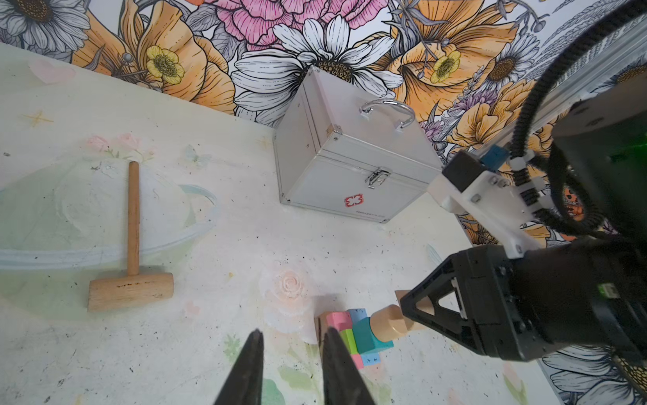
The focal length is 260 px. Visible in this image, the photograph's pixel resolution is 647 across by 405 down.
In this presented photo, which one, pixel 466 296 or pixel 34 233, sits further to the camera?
pixel 34 233

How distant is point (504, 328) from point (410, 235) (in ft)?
1.448

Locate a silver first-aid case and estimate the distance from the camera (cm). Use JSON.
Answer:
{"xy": [352, 165], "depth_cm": 40.6}

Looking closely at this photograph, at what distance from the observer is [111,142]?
1.095 ft

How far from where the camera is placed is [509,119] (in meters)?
0.754

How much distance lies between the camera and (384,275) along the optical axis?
0.495 m

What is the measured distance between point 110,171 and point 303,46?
13.89 inches

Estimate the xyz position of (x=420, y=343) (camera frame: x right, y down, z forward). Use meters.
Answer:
(0.154, 0.214, 0.455)

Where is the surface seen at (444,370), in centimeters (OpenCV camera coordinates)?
(19.1, 25.1, 45.5)

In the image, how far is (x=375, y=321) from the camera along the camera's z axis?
0.299 m

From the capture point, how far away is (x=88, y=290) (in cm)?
24.0

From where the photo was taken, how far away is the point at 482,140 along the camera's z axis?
799 millimetres

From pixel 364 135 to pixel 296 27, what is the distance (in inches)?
8.33

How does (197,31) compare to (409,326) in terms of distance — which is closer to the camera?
(409,326)

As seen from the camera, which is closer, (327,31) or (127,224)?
(127,224)

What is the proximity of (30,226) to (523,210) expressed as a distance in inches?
17.70

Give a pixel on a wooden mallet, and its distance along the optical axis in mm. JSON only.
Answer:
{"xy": [131, 282], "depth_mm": 243}

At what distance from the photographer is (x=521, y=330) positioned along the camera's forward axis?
18.0cm

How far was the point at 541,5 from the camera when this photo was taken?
520 mm
